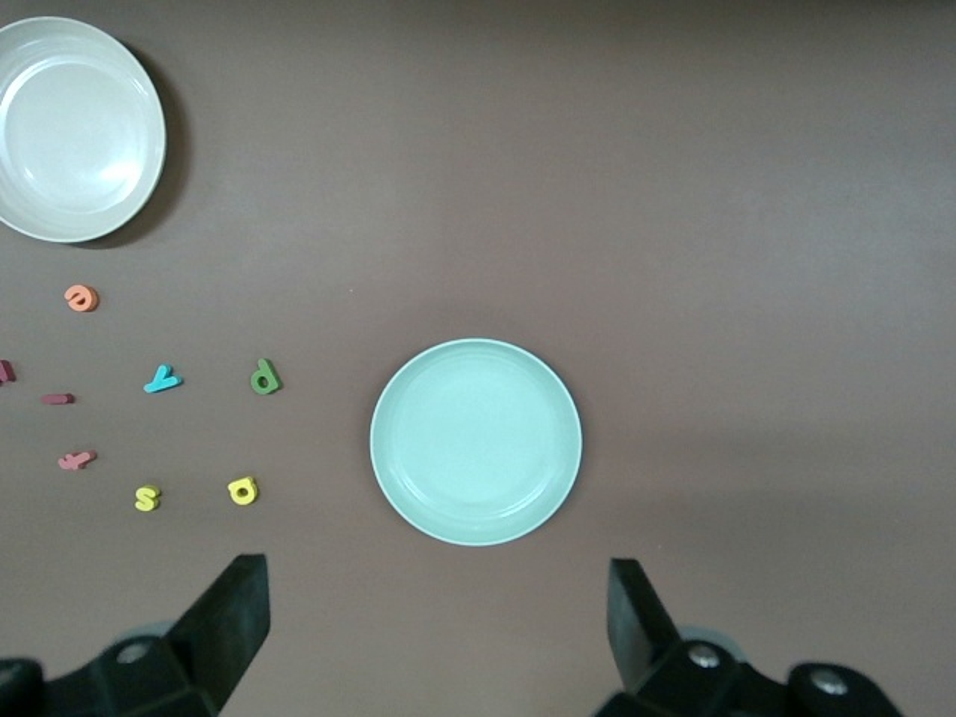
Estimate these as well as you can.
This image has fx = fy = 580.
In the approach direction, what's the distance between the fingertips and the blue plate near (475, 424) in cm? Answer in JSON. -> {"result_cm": 39.3}
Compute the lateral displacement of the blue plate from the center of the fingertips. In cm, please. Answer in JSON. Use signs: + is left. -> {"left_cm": -0.9}
